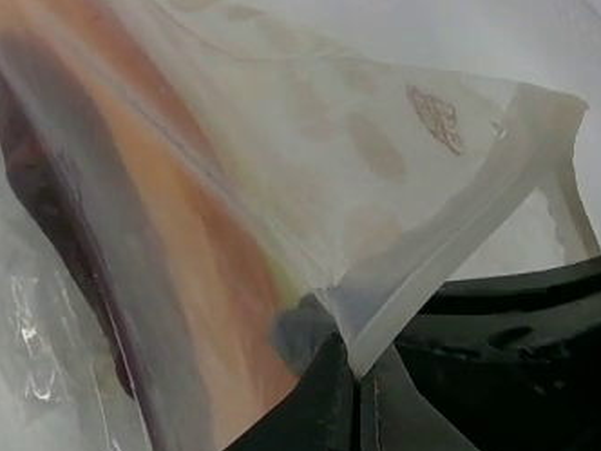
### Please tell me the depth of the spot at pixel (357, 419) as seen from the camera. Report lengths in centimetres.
The camera is 10.0 centimetres from the spot at pixel (357, 419).

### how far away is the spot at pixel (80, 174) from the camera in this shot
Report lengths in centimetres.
Depth: 29.1 centimetres.

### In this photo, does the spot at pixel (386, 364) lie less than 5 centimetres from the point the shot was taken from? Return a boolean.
false

